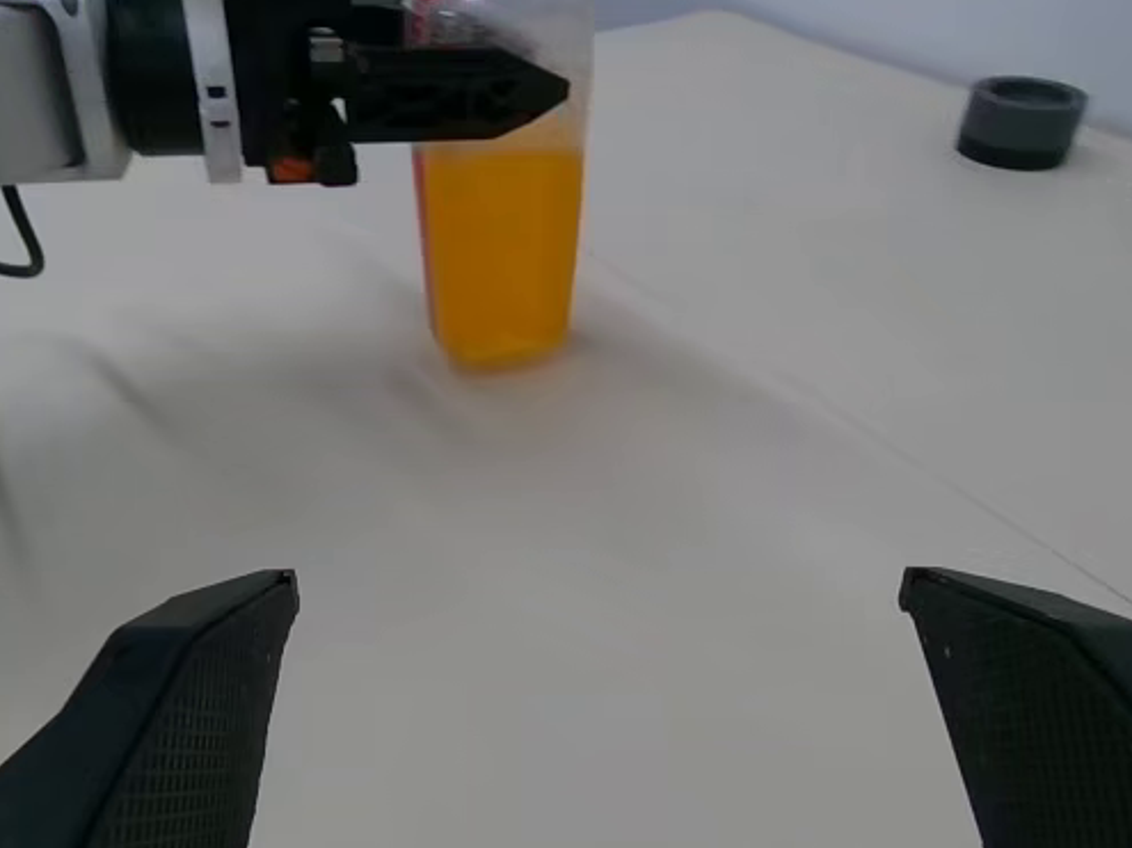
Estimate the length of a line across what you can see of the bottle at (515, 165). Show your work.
True size: about 6.4 cm
Edges: (415, 168), (584, 163)
Size in the image = sqrt((584 - 415)^2 + (168 - 163)^2) = 169 px
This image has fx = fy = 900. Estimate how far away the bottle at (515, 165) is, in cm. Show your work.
Depth = focal length * true size / size in the image = 900 * 6.4 / 169 = 34.1 cm
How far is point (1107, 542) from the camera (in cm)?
29.4
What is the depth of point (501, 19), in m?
0.285
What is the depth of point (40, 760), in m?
0.063
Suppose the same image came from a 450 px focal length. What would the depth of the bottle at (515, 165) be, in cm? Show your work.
Depth = focal length * true size / size in the image = 450 * 6.4 / 169 = 17.0 cm
